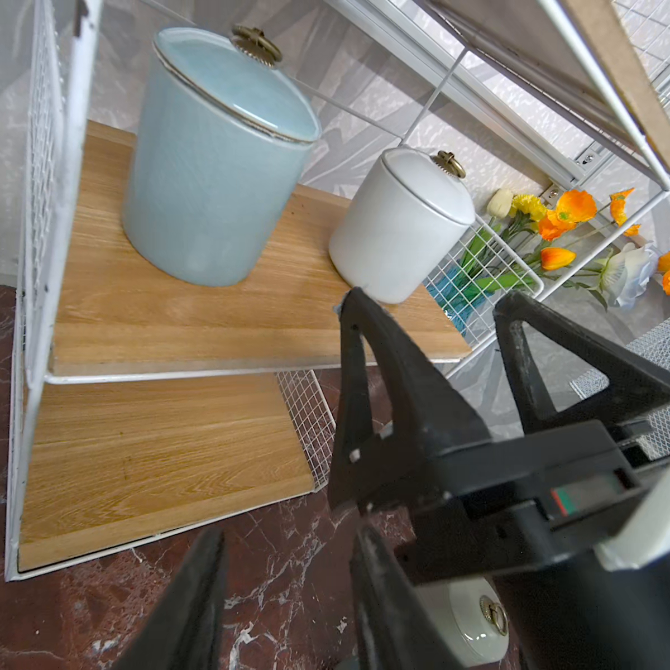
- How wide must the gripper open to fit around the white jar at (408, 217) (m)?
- 0.070m
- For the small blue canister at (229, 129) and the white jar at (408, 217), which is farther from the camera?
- the white jar
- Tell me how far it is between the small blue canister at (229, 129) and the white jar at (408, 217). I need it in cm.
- 13.0cm
